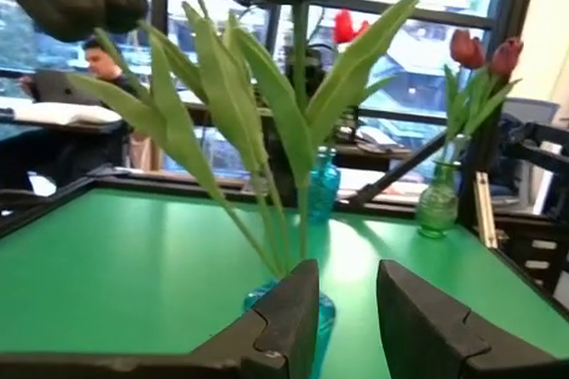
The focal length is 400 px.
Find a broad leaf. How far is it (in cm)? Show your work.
Pixel: (340, 89)
Opposite edges: (342, 53), (369, 71)
Apparent span = sqrt((369 - 342)^2 + (71 - 53)^2) = 32 px
True span ≈ 1.7 cm
Depth = focal length * true span / apparent span = 400 * 1.7 / 32 = 21.2 cm
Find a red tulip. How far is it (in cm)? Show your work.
Pixel: (468, 54)
Opposite edges: (467, 31), (467, 67)
Apparent span = 67 - 31 = 36 px
True span ≈ 5.3 cm
Depth = focal length * true span / apparent span = 400 * 5.3 / 36 = 58.9 cm
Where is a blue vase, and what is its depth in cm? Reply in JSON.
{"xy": [327, 176], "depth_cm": 72.7}
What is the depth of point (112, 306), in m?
0.415
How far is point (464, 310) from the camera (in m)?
0.075
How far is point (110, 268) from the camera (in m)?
0.485
